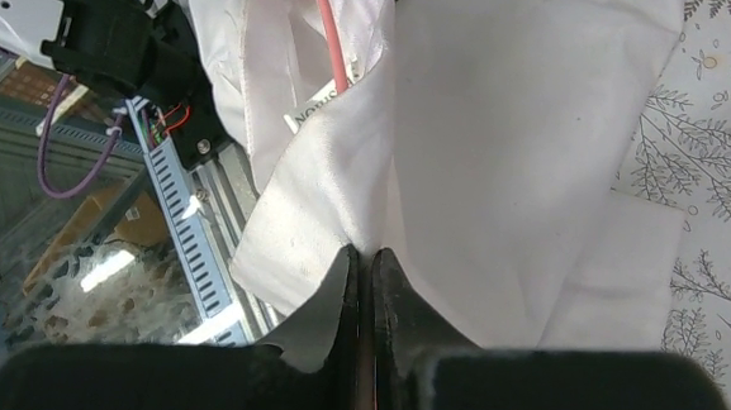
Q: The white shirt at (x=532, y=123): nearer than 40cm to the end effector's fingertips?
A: yes
